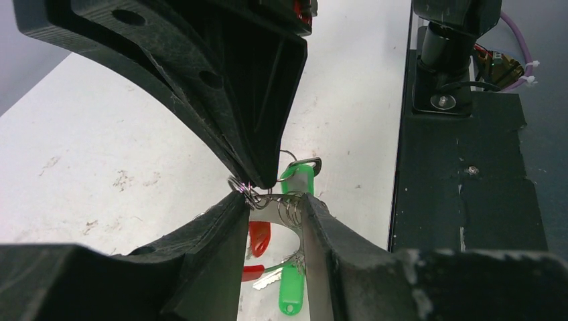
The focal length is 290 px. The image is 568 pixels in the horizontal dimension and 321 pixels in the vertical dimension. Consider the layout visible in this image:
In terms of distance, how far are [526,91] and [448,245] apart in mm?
252

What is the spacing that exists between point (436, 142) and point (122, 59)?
0.349 meters

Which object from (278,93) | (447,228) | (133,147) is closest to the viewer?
(278,93)

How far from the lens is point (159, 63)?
97 mm

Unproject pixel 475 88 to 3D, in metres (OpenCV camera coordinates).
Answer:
(0.266, -0.104, 0.394)

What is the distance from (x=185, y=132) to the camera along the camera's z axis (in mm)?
432

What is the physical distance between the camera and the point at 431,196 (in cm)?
31.2

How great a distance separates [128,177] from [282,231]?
0.235 m

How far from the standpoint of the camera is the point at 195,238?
0.277ft

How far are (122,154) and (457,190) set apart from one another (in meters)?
0.444

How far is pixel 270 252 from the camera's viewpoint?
1.000 ft

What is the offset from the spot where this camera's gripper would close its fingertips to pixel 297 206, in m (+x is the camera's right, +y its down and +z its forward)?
(0.014, 0.008, 0.021)

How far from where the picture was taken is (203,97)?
0.113 metres

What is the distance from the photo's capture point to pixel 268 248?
1.010ft

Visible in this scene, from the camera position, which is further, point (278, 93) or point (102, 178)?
point (102, 178)

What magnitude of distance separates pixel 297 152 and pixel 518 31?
39.4 cm

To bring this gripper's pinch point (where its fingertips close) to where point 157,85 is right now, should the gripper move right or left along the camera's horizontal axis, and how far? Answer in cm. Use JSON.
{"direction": "left", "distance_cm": 4.3}

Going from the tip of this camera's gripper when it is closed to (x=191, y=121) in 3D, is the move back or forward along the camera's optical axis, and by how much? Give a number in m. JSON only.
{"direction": "back", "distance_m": 0.022}

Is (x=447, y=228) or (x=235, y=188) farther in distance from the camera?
(x=447, y=228)

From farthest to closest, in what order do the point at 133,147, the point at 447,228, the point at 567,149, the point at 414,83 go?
the point at 133,147 > the point at 414,83 > the point at 567,149 > the point at 447,228

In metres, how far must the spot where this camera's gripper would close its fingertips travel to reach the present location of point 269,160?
0.019

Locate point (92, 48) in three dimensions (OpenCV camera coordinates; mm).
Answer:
(-62, -38, 93)

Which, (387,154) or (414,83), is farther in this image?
(414,83)

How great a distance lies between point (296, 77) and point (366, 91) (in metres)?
0.307

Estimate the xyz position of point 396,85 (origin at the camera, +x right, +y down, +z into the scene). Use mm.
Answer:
(166, -115, 419)

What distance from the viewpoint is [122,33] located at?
0.081 m

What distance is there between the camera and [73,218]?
0.372m
